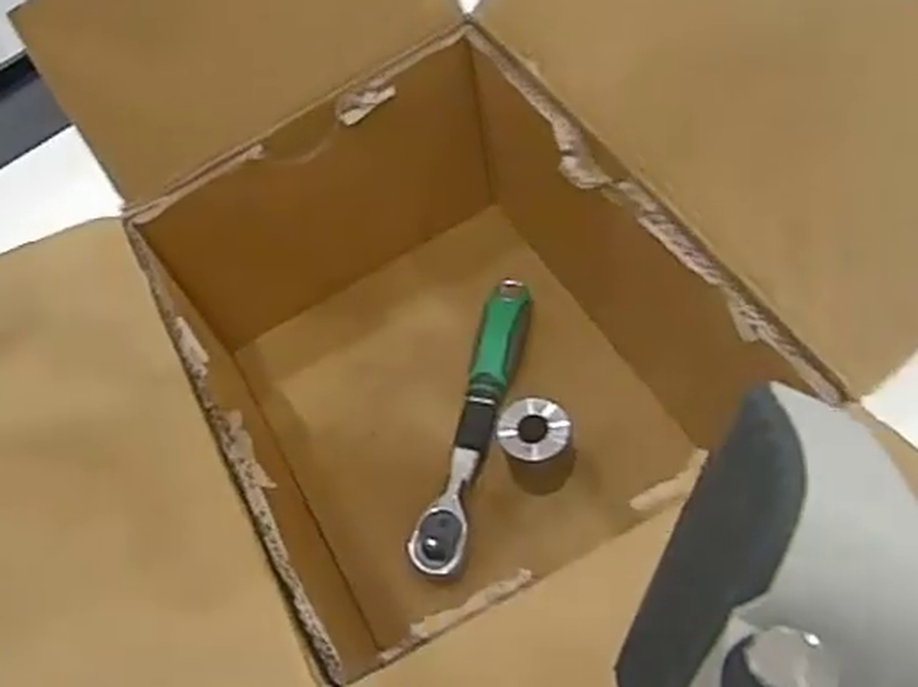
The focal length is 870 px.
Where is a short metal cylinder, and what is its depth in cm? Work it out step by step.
Position in the image: (531, 428)
Edge pixels: (535, 396), (535, 492)
Size in pixels = 492 - 396 = 96 px
True size ≈ 5.4 cm
Depth = focal length × true size / size in pixels = 870 × 5.4 / 96 = 48.9 cm
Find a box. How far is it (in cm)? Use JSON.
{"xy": [735, 155], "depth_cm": 36.4}
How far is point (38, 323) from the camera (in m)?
0.442
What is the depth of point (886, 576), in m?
0.078
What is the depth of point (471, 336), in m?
0.562
